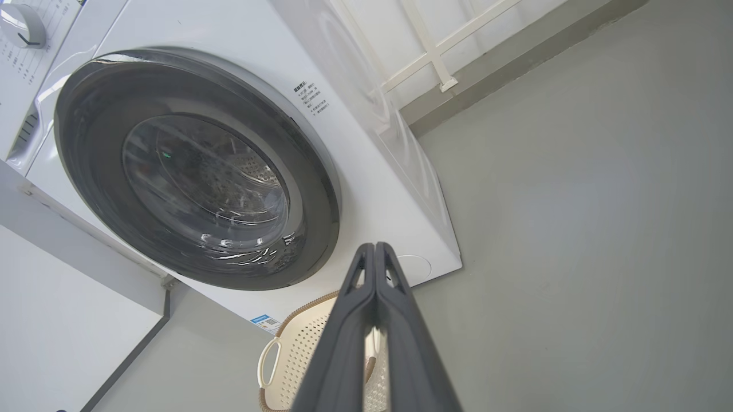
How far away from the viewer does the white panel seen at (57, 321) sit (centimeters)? 132.7 centimeters.
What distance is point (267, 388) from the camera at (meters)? 0.528 meters.
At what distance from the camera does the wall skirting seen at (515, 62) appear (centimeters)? 93.9 centimeters.
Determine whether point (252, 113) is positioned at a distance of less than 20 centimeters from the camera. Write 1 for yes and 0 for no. 0
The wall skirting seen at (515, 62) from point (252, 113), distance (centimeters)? 96.3 centimeters.
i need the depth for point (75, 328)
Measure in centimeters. 137.2 centimeters.
